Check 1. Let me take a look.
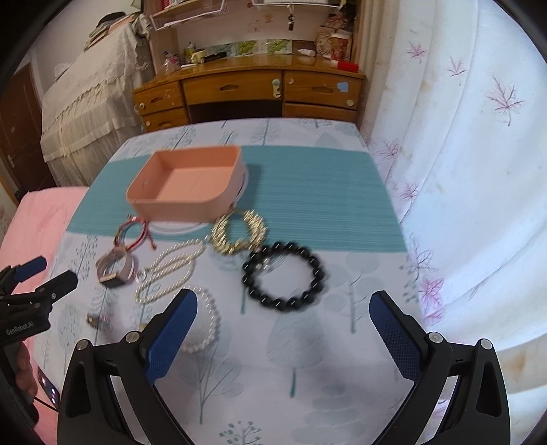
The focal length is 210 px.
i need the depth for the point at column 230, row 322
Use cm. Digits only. 20.7
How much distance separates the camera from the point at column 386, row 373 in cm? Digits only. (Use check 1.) 16.8
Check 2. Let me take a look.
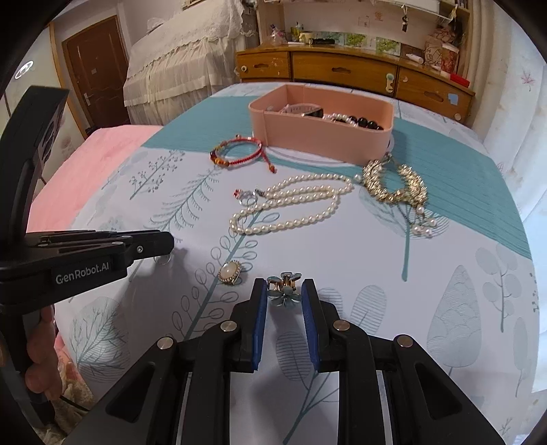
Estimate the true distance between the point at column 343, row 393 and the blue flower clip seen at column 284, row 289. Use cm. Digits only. 7.9
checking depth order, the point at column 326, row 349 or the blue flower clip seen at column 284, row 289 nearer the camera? point at column 326, row 349
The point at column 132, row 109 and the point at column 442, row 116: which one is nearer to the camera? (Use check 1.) point at column 442, row 116
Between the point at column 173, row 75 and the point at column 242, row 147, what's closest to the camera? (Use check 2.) point at column 242, row 147
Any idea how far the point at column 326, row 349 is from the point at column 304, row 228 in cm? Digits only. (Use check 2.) 11.4
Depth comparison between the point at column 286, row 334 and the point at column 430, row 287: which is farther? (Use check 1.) point at column 430, row 287
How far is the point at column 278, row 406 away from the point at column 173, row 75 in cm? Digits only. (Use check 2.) 163.9
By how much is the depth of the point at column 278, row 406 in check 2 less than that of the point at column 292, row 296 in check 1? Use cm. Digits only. 12.8
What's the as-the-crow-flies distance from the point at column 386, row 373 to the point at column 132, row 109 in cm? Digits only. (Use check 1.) 152.0
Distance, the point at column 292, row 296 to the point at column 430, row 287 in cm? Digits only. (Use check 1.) 34.4
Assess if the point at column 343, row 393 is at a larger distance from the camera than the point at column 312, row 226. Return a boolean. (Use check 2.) False
